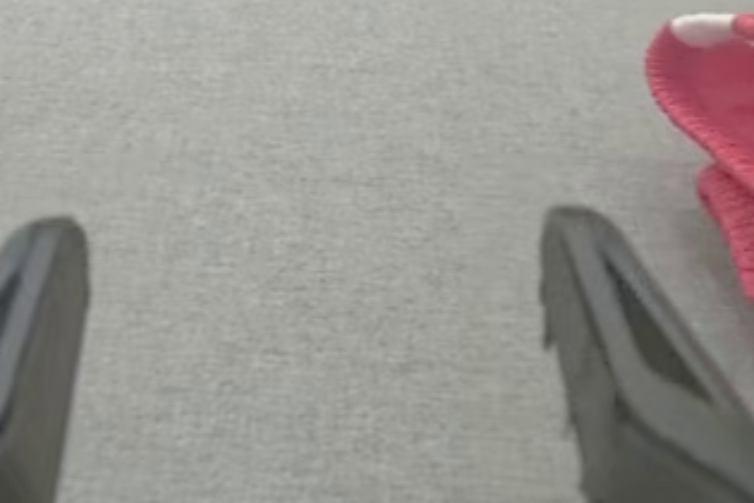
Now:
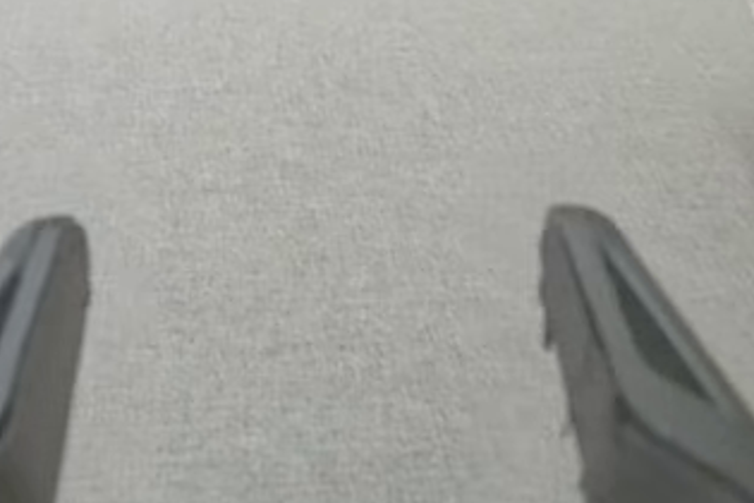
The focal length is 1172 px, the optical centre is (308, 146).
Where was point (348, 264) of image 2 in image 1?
[487, 275]
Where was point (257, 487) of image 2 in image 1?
out of view
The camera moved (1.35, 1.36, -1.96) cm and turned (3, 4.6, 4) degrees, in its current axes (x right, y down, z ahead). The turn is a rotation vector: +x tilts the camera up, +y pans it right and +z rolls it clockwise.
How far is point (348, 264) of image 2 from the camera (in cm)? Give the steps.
Same point in image 1: (487, 275)
Lens distortion: small
With the camera's turn undone = (487, 275) rotated by (-3, -4.6, -4) degrees = (403, 326)
Parallax in y = 326 - 264 = 62 px
Pixels from centre = 326 - 146 = 180 px
Depth = (focal length * move down - pixels from centre * move ahead) / parallax = (1172 * 1.36 - 180 * (-1.96)) / 62 = (1593.92 - (-352.8)) / 62 = 1946.72 / 62 = 31.4 cm
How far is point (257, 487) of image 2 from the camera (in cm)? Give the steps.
Same point in image 1: out of view, so can't triangulate
Depth ~ 25.3 cm
